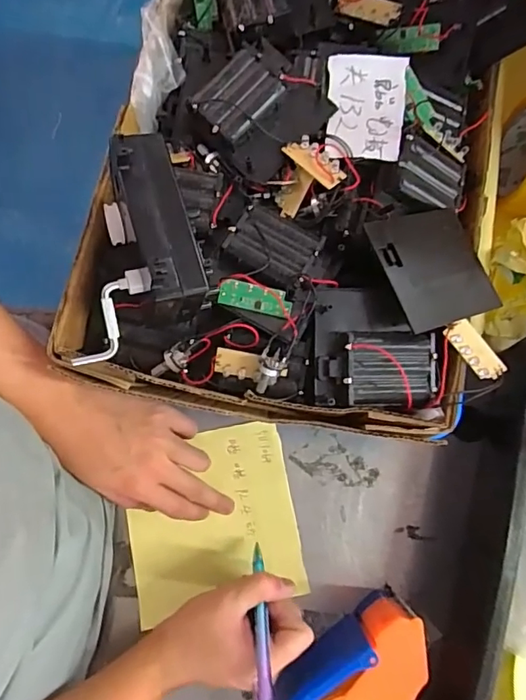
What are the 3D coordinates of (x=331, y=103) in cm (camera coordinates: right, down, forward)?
(4.9, -17.5, 36.6)

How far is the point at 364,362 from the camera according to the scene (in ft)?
1.076

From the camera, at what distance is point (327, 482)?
0.459m

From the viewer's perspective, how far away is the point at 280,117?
1.190 feet

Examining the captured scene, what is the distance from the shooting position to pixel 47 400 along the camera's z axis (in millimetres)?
362

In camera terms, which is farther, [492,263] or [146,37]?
[492,263]

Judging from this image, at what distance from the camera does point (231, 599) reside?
0.373 m

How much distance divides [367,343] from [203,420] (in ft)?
0.633

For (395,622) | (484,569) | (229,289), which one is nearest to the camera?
(229,289)

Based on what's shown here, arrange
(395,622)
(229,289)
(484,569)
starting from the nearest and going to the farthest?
(229,289)
(395,622)
(484,569)

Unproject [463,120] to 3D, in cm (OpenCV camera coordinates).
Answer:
(15.4, -17.7, 39.7)

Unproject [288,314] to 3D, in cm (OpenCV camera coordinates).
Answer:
(1.7, -2.3, 33.9)

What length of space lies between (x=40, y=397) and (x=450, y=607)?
37.4 cm

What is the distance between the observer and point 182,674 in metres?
0.365

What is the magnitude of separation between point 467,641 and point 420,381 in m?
0.250

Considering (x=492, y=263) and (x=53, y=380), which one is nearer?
(x=53, y=380)

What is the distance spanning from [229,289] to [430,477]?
0.869 feet

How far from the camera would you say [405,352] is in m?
0.332

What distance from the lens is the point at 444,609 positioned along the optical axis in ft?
1.444

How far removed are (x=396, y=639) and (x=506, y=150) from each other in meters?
0.447

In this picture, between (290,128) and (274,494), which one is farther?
(274,494)

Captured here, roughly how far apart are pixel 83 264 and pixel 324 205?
16.6 centimetres

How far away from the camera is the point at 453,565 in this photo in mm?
450
